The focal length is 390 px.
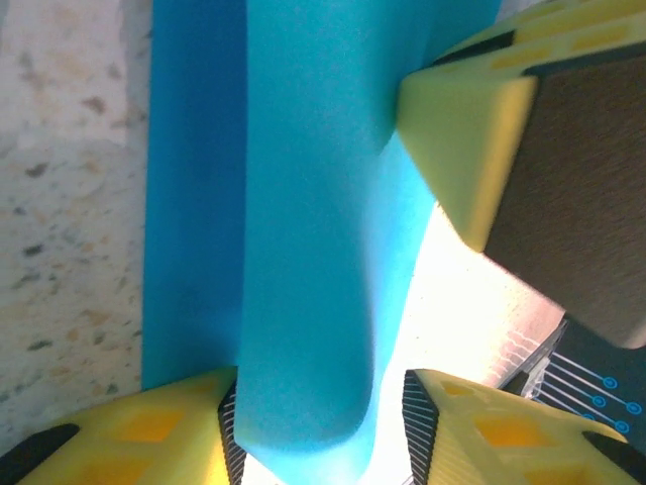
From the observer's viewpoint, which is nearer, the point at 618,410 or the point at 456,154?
the point at 456,154

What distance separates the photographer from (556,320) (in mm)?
538

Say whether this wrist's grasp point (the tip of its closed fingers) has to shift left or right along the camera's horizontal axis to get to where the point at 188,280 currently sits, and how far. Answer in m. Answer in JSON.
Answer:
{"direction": "left", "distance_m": 0.027}

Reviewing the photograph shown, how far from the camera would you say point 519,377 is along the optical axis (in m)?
0.460

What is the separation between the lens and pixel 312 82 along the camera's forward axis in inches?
2.93

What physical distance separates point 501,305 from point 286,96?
0.238 metres

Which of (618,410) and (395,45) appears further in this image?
(618,410)

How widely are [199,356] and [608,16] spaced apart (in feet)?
0.352

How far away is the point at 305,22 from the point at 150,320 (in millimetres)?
60

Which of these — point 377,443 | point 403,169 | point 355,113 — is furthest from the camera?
point 377,443

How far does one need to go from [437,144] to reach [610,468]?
6.0 cm

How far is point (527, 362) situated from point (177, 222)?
519mm

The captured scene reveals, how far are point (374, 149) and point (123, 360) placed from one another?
70 mm

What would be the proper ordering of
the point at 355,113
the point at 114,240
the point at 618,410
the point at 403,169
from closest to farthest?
the point at 114,240 < the point at 355,113 < the point at 403,169 < the point at 618,410

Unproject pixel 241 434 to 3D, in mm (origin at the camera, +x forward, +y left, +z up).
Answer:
(89, 18, -44)

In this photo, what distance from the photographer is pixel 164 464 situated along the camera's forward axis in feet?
0.177

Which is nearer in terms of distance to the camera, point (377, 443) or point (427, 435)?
point (427, 435)

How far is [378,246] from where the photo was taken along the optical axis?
0.113 m

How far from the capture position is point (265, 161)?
75mm

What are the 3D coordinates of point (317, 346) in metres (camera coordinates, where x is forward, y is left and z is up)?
(0.104, 0.001, -0.027)

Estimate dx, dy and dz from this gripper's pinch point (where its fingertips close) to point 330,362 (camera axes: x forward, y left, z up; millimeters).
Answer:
(16, -1, 1)

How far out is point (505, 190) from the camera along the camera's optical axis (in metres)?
0.069

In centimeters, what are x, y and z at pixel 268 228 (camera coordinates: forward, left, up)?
(8.2, 1.1, 0.3)

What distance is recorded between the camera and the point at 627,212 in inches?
2.38

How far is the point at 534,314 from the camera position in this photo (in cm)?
37.5

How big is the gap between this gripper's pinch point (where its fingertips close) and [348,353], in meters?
0.022

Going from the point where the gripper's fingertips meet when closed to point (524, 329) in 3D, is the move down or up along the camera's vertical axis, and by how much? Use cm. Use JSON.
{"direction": "down", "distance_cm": 4.9}
